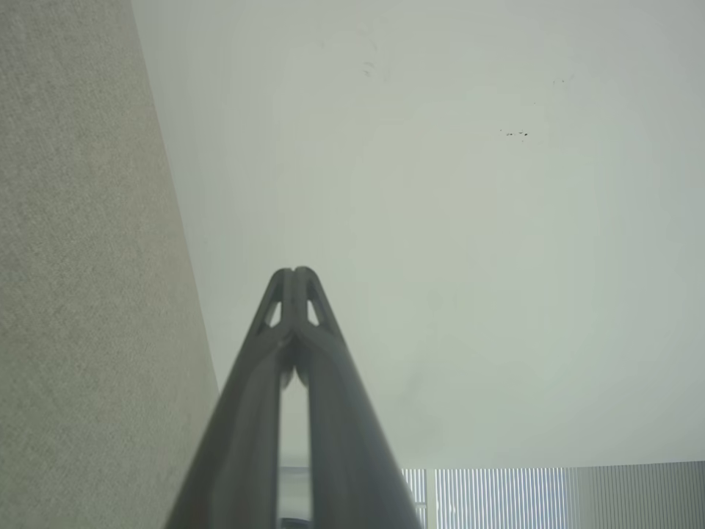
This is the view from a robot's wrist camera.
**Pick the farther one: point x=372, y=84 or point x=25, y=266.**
point x=372, y=84

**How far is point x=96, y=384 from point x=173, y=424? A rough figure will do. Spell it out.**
one hundred fifty-eight millimetres

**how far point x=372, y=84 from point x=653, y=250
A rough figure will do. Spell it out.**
six hundred eighty-eight millimetres

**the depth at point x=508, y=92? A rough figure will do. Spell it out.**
five hundred seventy-five millimetres

